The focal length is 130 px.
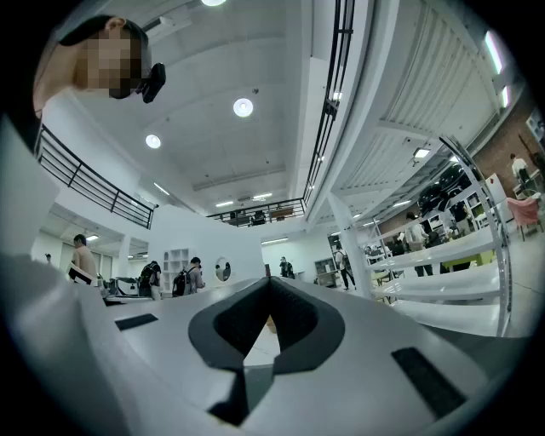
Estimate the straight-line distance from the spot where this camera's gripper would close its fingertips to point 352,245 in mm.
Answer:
2506

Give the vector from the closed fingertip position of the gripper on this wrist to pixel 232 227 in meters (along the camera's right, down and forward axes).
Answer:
(-1.125, 0.288, 3.435)

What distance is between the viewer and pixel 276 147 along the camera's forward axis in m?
5.70

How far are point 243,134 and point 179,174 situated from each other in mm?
4293

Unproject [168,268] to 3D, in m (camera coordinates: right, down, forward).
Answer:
(-2.945, 1.490, 2.881)

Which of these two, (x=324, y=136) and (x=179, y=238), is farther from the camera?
(x=179, y=238)

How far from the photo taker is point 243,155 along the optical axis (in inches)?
228.02

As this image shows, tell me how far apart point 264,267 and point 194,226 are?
2.40m

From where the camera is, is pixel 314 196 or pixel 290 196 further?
pixel 290 196

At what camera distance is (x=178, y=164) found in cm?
531.5

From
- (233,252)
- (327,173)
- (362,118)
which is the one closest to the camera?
(362,118)

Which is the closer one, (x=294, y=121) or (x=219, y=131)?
(x=294, y=121)

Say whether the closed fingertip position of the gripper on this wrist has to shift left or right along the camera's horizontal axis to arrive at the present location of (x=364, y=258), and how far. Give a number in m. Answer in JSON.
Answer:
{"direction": "right", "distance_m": 1.632}

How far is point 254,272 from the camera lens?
9.922 ft

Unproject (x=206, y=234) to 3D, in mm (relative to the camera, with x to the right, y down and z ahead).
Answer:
(-1891, 538, 3410)

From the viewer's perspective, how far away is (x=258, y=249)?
10.892 ft

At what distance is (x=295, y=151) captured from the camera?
4.68 meters

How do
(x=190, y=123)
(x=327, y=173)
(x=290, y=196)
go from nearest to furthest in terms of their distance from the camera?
(x=327, y=173)
(x=190, y=123)
(x=290, y=196)

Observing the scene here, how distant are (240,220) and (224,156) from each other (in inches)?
124.32

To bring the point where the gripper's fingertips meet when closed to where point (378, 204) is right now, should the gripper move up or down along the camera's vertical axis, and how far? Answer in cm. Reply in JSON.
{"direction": "up", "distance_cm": 20.3}

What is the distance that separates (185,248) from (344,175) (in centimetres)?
429.5

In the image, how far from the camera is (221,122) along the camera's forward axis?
4076 mm

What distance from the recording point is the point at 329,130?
2.31 metres

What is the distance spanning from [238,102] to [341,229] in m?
4.03

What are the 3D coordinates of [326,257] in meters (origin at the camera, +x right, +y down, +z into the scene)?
(2.415, 1.885, 5.395)

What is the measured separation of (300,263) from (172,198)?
24.754 feet

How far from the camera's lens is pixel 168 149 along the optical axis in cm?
440.9
